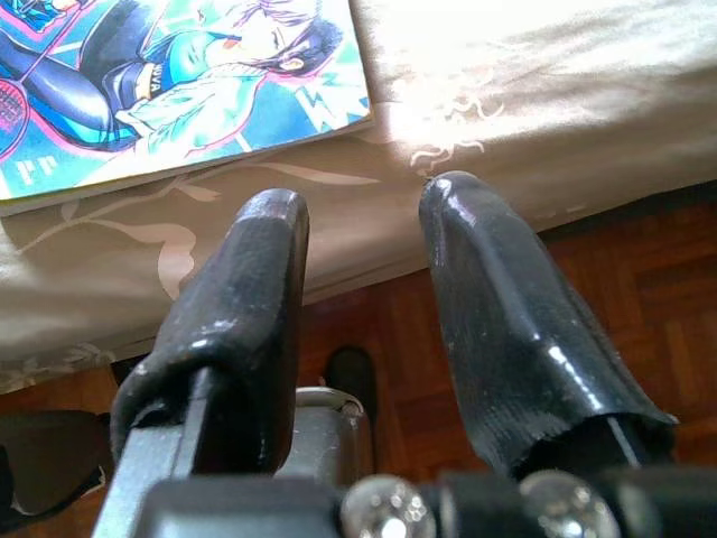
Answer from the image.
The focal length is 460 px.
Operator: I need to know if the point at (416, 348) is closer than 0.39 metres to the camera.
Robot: No
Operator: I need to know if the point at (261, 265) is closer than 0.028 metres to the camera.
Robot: No
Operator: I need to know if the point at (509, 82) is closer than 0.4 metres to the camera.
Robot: Yes
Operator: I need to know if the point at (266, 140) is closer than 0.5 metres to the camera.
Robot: Yes
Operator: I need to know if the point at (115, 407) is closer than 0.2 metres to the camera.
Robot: Yes
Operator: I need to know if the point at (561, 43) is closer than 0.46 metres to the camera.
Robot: Yes
